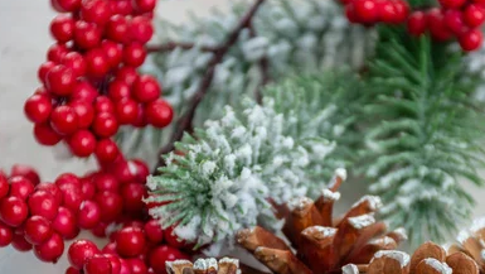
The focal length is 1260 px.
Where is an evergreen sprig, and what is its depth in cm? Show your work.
Location: (421, 135)
Endpoints: (406, 34), (436, 239)
Span in the image = √((436 − 406)² + (239 − 34)²) = 207 px
Physical span ≈ 6.5 cm
Distance from the camera = focal length × physical span ÷ span in the image = 1260 × 6.5 ÷ 207 = 39.6 cm
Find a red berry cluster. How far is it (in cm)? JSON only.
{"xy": [121, 267], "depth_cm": 34.9}
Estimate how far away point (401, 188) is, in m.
0.380
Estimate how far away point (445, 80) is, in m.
0.413
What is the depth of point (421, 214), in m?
0.382
